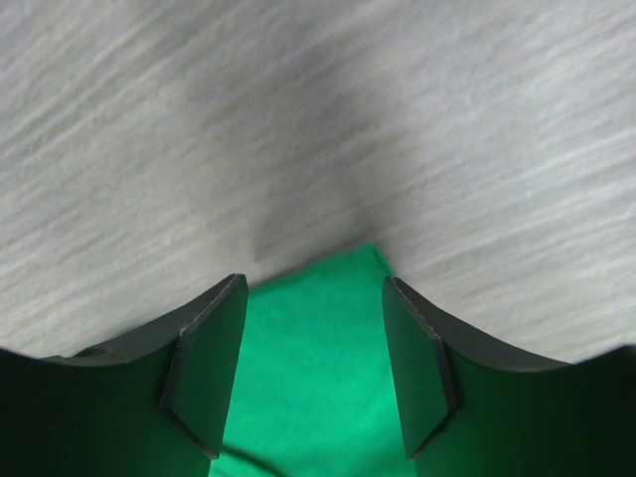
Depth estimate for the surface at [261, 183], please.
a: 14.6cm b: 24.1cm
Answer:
a
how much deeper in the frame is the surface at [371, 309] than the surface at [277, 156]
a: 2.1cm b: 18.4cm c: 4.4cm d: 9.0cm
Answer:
a
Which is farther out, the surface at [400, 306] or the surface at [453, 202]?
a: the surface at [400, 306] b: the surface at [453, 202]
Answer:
b
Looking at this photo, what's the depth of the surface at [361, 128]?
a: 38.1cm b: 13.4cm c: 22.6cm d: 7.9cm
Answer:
b
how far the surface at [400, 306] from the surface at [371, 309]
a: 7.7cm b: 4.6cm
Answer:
b
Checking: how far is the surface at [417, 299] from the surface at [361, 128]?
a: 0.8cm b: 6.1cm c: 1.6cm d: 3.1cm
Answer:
b
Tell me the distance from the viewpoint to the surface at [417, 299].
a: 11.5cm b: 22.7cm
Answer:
a
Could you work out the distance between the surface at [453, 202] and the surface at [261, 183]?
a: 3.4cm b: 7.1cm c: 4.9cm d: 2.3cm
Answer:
b
